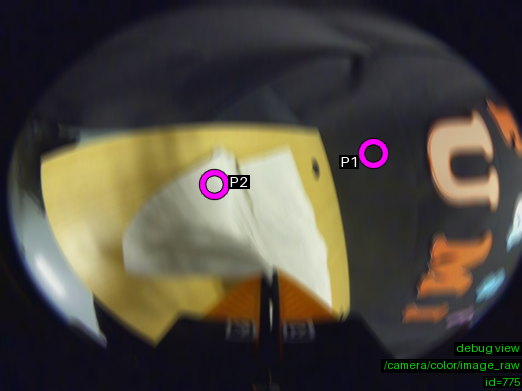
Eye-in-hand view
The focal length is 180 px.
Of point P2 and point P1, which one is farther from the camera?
Point P1
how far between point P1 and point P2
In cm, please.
54.4 cm
